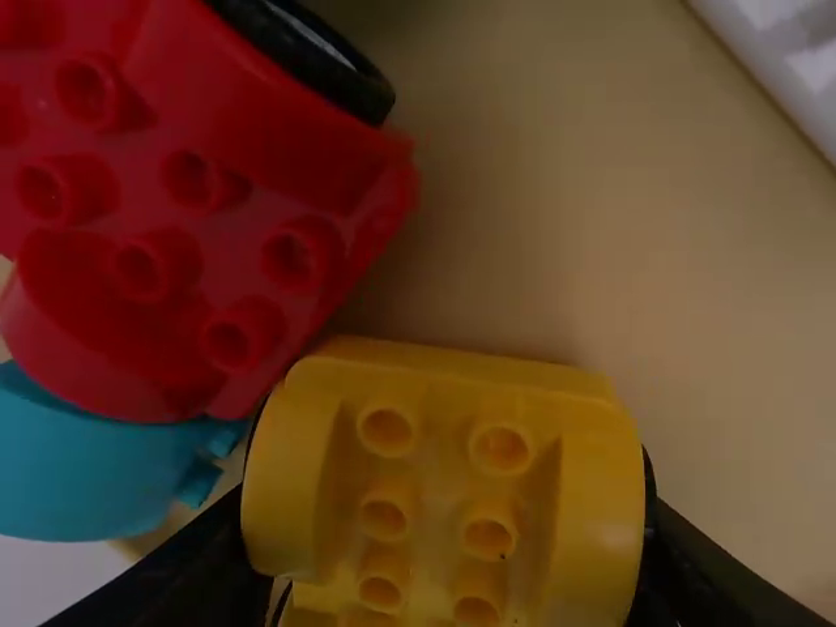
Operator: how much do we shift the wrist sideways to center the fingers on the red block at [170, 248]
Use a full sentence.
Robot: The lateral shift required before the jaws line up with the red block at [170, 248] is 3.7 centimeters left.
